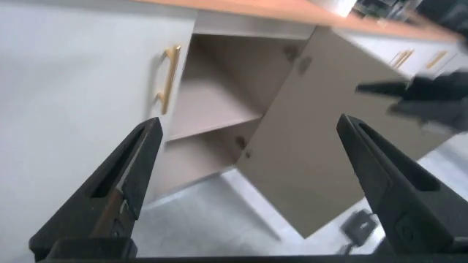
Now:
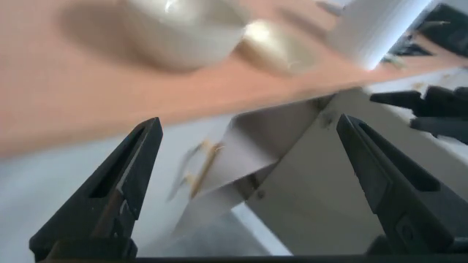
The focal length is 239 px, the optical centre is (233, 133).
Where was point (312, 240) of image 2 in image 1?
[295, 194]
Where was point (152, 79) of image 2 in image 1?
out of view
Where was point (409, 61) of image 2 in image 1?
[392, 24]
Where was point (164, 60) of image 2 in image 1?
out of view
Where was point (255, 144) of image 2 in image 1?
[240, 101]
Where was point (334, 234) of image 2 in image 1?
[314, 184]
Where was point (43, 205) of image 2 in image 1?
[18, 59]
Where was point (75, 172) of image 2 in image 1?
[42, 27]
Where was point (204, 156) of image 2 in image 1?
[169, 66]
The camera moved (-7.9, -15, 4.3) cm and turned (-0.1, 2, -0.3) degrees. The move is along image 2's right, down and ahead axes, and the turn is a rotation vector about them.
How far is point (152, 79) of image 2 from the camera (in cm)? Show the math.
In image 1: out of view, so can't triangulate
Depth by eye ≈ 22.2 cm
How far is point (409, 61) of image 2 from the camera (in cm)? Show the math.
In image 1: (392, 24)
Lens distortion: small
Without the rotation = (392, 24) rotated by (0.1, -2, 0.3) degrees = (381, 27)
Parallax in y = 27 − 61 = -34 px
Pixels from centre = 27 − 133 = -106 px
Depth = (focal length × move down − pixels from centre × move ahead) / parallax = (239 × (-15) − (-106) × 4.3) / (-34) = (-3585 − (-455.8)) / (-34) = -3129.2 / (-34) = 92.0 cm
